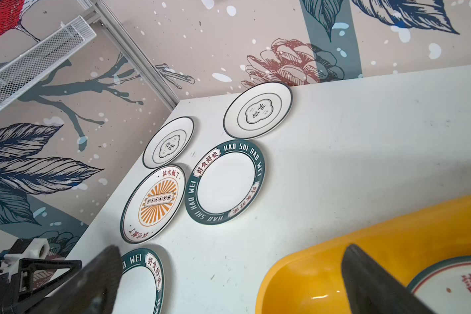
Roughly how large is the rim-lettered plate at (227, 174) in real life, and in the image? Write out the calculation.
True size: about 18.1 cm
Edges: (190, 216), (259, 148)
Apparent size = sqrt((259 - 190)^2 + (216 - 148)^2) = 97 px
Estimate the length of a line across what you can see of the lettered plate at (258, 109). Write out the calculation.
True size: about 18.1 cm
Edges: (223, 127), (291, 93)
Apparent size = sqrt((291 - 223)^2 + (127 - 93)^2) = 76 px
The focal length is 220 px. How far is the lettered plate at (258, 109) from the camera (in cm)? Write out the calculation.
Depth = focal length * true size / apparent size = 220 * 18.1 / 76 = 52.4 cm
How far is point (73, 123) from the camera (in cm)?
63.2
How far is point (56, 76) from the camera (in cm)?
60.1
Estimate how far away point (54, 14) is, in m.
0.592
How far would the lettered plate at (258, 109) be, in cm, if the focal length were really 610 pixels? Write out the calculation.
Depth = focal length * true size / apparent size = 610 * 18.1 / 76 = 145.3 cm
